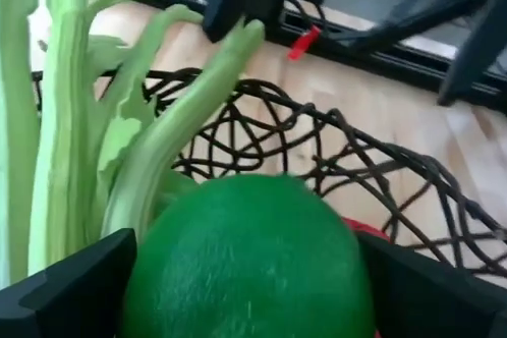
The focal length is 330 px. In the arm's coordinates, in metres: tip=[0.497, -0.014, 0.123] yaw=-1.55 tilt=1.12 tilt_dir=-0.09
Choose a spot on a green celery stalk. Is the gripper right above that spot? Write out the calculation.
Green celery stalk: pixel (1, 107)
Spot straight below the gripper: (243, 244)
Offset right in the picture ≈ -0.083 m
Offset up in the picture ≈ 0.030 m
Picture right, in the arm's axes = (cos(yaw), sin(yaw)) = (cos(-1.55), sin(-1.55)) = (0.021, -1.000)
Picture up, in the arm's axes = (-sin(yaw), cos(yaw)) = (1.000, 0.021)
Move = offset right × picture right + offset up × picture up = -0.083 × (0.021, -1.000) + 0.030 × (1.000, 0.021) = (0.028, 0.084) m
Goal = tip + move = (0.497, -0.014) + (0.028, 0.084) = (0.525, 0.070) m
Length of the move = √(0.028² + 0.084²) = 0.089 m
Lined up (within 0.02 m)? 0.089 ≥ 0.02, so no
